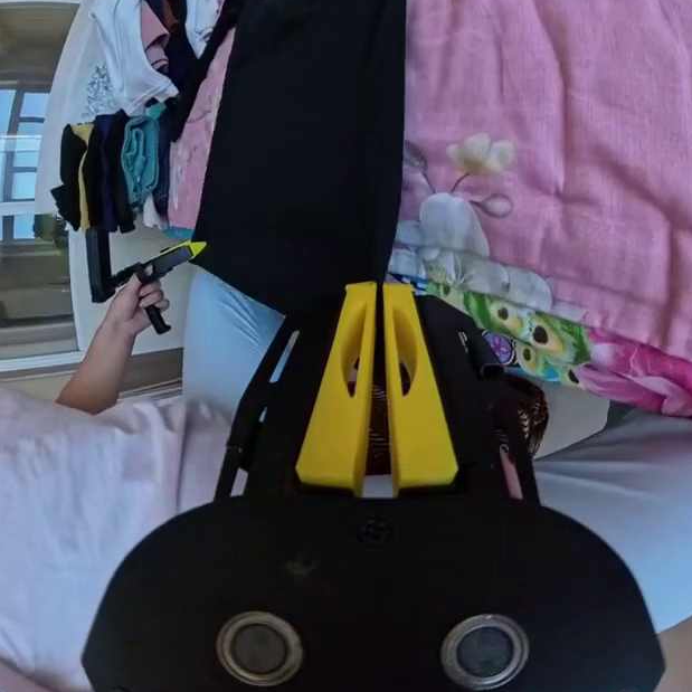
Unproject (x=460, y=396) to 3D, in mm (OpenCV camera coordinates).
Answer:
(28, 13, 76)

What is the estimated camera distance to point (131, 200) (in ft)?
2.137

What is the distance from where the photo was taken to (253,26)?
0.837 feet

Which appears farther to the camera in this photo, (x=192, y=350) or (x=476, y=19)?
(x=192, y=350)

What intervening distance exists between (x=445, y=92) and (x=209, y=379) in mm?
449

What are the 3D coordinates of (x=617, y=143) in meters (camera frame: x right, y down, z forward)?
(0.120, -0.084, 0.084)

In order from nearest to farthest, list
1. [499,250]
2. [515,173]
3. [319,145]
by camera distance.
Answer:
[515,173]
[499,250]
[319,145]

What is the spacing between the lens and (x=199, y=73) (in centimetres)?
45.6

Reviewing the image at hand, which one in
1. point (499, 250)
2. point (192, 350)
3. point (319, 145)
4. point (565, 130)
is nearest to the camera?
point (565, 130)

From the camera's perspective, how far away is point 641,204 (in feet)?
0.287

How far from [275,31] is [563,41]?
0.314 meters

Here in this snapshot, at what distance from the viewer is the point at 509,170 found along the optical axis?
129 millimetres

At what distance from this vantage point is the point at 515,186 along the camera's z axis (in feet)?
0.426

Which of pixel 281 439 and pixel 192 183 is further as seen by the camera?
pixel 192 183

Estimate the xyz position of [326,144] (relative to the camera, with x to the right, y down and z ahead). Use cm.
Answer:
(-1.9, -16.7, 22.8)

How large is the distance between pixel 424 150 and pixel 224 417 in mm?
397

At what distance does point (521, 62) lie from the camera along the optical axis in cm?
10.2

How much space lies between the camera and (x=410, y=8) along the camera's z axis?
0.442 feet

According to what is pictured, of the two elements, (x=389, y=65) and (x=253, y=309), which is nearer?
(x=389, y=65)

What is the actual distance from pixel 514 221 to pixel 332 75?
20.2 cm

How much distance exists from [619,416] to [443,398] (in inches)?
8.54

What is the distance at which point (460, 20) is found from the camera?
0.378 ft

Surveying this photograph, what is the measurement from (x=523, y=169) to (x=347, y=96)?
16.1 centimetres
